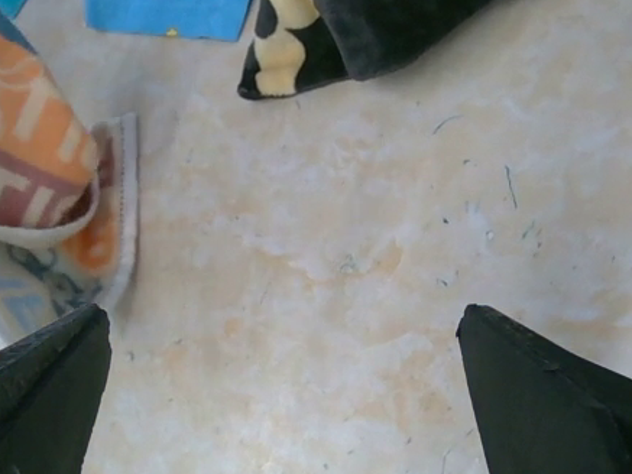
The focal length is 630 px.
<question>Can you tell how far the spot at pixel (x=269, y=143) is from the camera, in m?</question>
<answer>Approx. 0.415 m.</answer>
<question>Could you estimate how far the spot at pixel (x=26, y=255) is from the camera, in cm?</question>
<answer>Approx. 41.9 cm.</answer>
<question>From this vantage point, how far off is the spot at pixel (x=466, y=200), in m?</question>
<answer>Approx. 0.342 m.</answer>
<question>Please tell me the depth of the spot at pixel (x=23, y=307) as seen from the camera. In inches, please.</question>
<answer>Approx. 16.0 in.</answer>
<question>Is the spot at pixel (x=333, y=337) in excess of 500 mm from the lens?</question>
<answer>No.</answer>
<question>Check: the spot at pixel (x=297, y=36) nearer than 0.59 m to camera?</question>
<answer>Yes.</answer>
